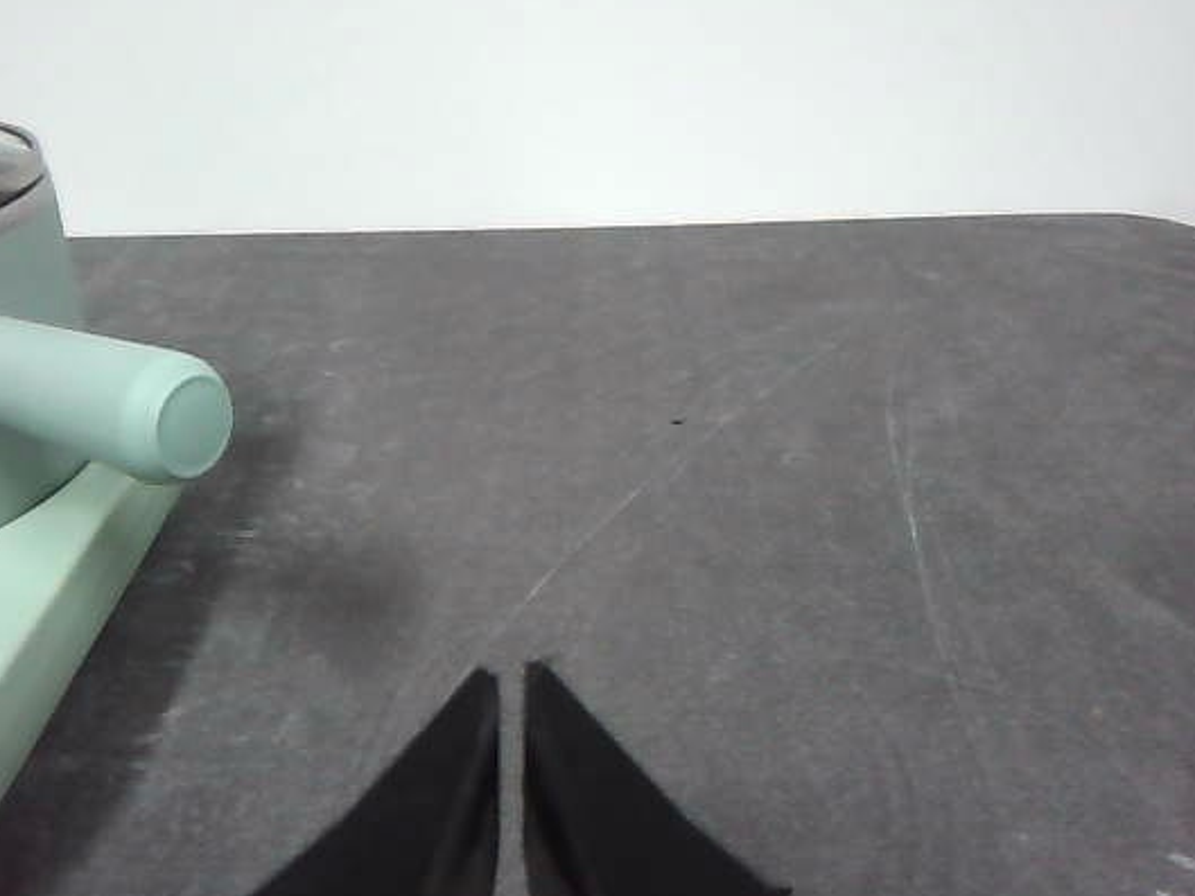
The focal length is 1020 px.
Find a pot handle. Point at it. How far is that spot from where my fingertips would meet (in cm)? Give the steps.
Where the fingertips would meet: at (514, 701), depth: about 12.3 cm
Pot handle: at (143, 409), depth: about 23.2 cm
Forward = object depth - fingertip depth = 23.2 - 12.3 = 10.9 cm
Right of the fingertips: about -8.3 cm
Down from the fingertips: about -4.1 cm
Distance = sqrt(forward^2 + right^2 + down^2) = sqrt(10.9^2 + (-8.3)^2 + (-4.1)^2) = 14.3 cm
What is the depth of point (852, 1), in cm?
64.9
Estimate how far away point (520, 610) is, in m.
0.352
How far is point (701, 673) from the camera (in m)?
0.322
